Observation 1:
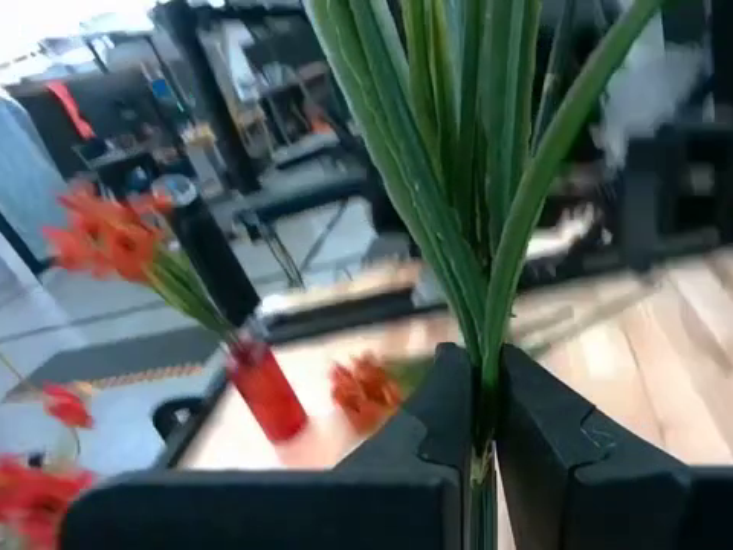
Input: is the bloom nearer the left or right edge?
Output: Left
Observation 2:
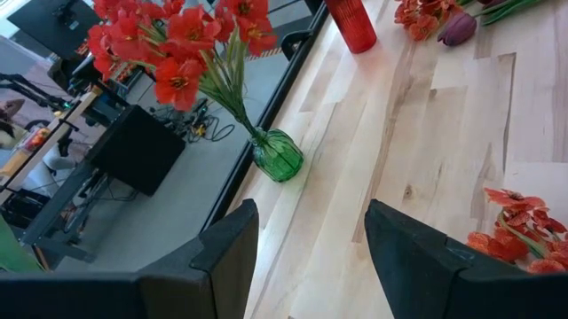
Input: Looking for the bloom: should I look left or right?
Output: Right
